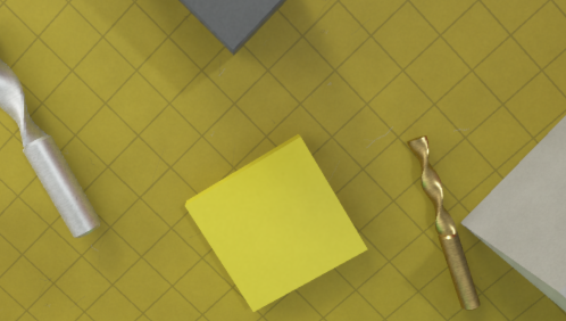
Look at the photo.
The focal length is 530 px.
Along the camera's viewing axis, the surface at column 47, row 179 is 19.1cm out.
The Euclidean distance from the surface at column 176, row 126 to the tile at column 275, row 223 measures 5.4cm.
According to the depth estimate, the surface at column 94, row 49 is 19.6cm from the camera.
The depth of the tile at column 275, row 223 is 20.5cm.
